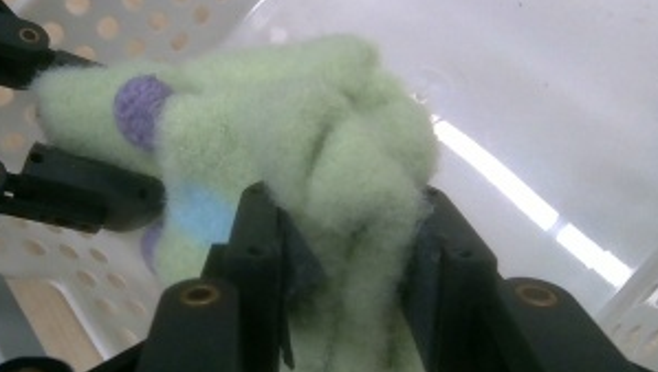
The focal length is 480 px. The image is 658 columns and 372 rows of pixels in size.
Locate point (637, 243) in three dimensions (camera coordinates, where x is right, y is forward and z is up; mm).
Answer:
(100, 163, -19)

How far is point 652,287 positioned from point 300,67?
0.132m

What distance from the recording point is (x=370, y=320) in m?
0.088

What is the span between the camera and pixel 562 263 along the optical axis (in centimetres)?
16.7

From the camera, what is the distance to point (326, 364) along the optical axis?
0.088m

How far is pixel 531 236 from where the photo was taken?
172 millimetres

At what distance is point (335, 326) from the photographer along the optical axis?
0.290 feet

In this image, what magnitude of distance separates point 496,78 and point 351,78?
11.7 centimetres

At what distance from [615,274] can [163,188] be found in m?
0.144

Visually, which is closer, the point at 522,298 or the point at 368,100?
the point at 522,298

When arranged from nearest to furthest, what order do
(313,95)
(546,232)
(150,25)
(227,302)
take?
(227,302) < (313,95) < (546,232) < (150,25)

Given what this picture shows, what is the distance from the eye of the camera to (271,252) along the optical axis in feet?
0.235

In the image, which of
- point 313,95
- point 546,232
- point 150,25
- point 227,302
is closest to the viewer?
point 227,302

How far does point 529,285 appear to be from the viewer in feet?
0.243

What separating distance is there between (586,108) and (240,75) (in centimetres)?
13.7

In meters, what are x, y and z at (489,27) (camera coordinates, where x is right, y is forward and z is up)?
(0.064, 0.197, 0.064)

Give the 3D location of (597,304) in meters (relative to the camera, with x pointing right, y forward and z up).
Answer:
(0.087, 0.161, -0.039)

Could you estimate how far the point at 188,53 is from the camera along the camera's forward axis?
0.225m

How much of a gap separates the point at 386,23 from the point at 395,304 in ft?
0.503

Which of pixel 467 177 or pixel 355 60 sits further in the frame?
pixel 467 177

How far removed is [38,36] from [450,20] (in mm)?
153

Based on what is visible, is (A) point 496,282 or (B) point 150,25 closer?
(A) point 496,282

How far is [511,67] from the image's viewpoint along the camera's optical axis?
19.0 cm
